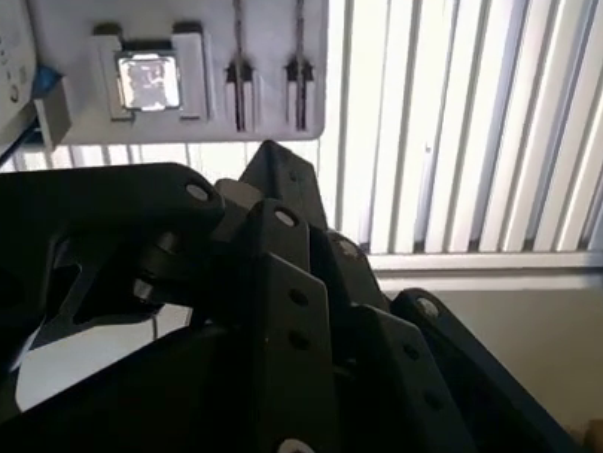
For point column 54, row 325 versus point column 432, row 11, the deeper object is point column 432, row 11.
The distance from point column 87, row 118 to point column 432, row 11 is 9 in.
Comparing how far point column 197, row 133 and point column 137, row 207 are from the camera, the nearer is point column 137, row 207.
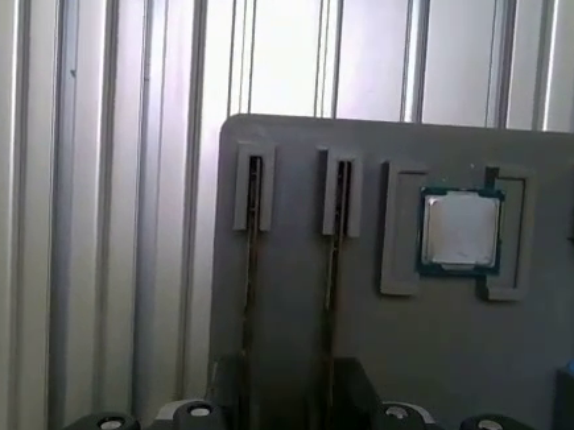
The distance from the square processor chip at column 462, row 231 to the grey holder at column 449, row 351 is 2 in.
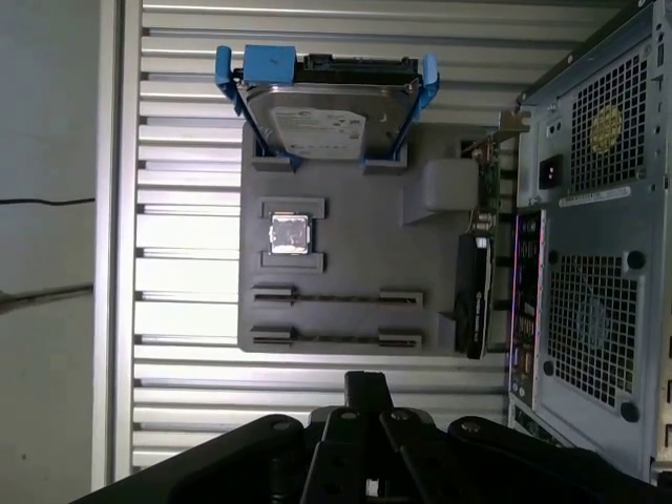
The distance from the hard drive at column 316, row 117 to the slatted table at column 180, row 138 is 7 in.
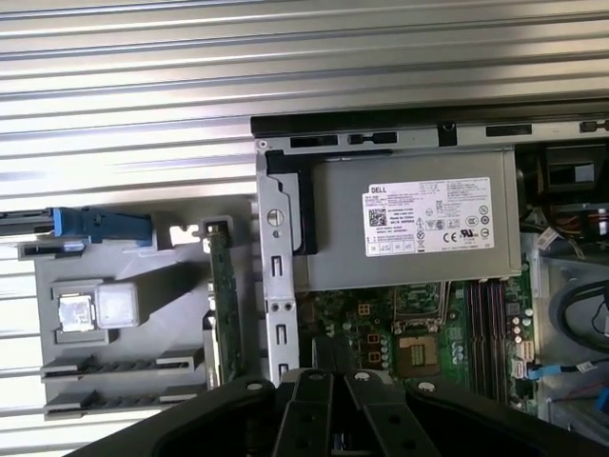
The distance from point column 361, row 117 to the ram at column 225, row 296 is 8 in.
